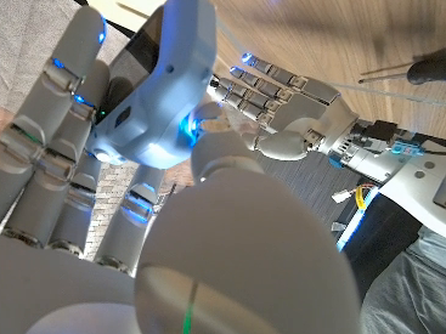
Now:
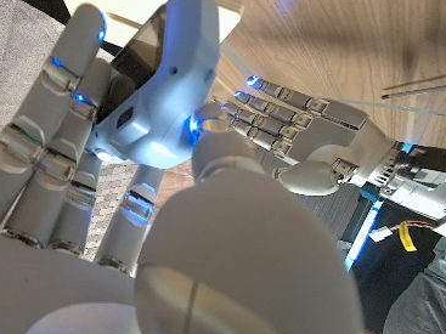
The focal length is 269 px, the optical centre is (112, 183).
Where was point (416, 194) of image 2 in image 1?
[366, 161]
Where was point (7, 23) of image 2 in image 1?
[29, 1]
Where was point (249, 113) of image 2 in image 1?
[241, 87]
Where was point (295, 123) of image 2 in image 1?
[279, 97]
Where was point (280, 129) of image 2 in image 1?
[265, 102]
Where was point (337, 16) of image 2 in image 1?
[312, 8]
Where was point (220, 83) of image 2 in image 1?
[222, 62]
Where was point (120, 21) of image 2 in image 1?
[127, 9]
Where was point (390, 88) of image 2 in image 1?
[366, 73]
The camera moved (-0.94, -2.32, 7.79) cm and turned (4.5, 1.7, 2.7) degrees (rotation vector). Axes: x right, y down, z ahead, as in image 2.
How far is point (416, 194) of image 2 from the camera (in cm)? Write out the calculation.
Same point in image 1: (366, 161)
Lens distortion: small
Without the rotation = (366, 161) rotated by (-4.5, -1.7, -2.7) degrees = (349, 171)
Shift in x = 349 - 416 = -67 px
Pixels from centre = 349 - 112 = 237 px
Depth = (focal length * move right - pixels from centre * move ahead) / shift = (269 * (-0.94) - 237 * 7.79) / (-67) = (-252.86 - 1846.23) / (-67) = -2099.09 / (-67) = 31.3 cm
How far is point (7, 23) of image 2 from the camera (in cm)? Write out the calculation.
Same point in image 1: (29, 1)
Lens distortion: small, but non-square pixels can throw off triangulation
Depth: about 45.1 cm
